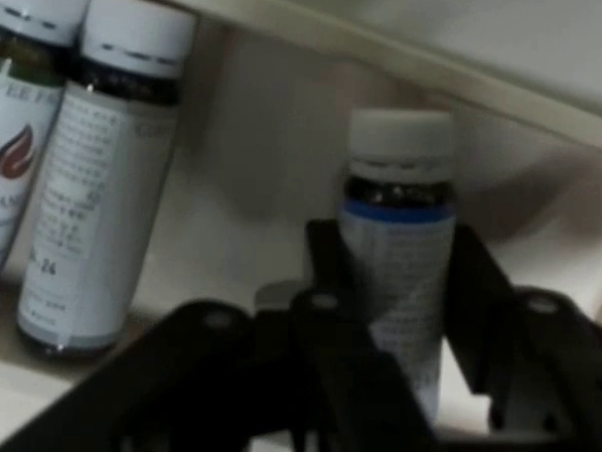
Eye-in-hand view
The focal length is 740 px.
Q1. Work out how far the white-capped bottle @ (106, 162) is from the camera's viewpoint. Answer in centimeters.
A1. 15 cm

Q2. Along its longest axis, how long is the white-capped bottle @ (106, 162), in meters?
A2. 0.08 m

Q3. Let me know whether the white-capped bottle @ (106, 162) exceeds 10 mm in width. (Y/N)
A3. Y

